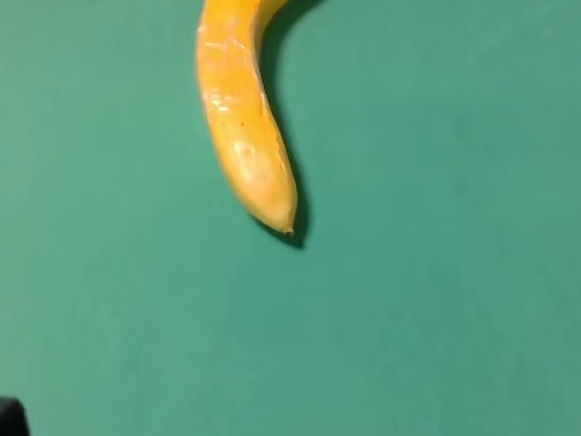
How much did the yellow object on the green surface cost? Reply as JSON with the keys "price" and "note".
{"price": null, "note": "The price can't be told from the photo."}
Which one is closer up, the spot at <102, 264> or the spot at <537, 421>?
The spot at <537, 421>.
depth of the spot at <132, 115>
Around 0.463 meters.
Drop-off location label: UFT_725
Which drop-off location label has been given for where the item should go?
The drop-off location label is UFT_725.
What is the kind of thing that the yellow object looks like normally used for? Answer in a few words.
Eating as food
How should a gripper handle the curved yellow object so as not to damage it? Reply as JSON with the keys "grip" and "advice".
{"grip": "gentle", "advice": "Hold it around the middle with light pressure and avoid squeezing or dropping it."}
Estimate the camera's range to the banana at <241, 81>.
Around 0.413 meters.
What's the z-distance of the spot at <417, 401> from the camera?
Around 0.358 meters.
